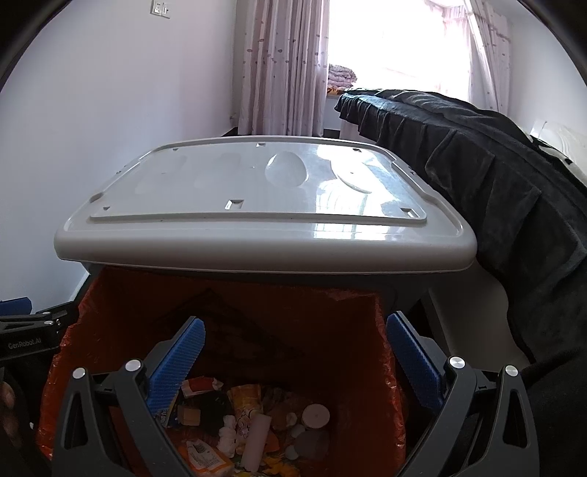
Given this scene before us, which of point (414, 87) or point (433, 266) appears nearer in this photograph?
point (433, 266)

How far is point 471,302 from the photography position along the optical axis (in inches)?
11.84

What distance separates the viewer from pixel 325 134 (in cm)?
203.2

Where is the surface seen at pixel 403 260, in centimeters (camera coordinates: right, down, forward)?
(10.6, 0.7, 20.7)

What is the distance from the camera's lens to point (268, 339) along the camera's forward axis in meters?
0.281

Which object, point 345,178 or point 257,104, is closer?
point 345,178

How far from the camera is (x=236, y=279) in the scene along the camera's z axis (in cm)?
23.0

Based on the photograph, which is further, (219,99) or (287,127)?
(287,127)

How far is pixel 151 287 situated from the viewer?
9.33 inches

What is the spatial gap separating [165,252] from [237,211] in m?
0.093

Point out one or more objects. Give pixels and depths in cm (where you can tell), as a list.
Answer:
- black cover [495, 175]
- orange bag [121, 319]: 24.4 cm

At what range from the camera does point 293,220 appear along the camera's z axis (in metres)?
0.243

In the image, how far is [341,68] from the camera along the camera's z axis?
1.623 meters

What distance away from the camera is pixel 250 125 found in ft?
6.118

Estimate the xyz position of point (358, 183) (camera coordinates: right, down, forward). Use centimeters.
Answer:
(9.8, -11.0, 33.2)

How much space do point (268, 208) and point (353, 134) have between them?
3.781 ft

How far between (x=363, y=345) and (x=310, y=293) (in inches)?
3.23

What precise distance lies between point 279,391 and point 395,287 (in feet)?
0.986
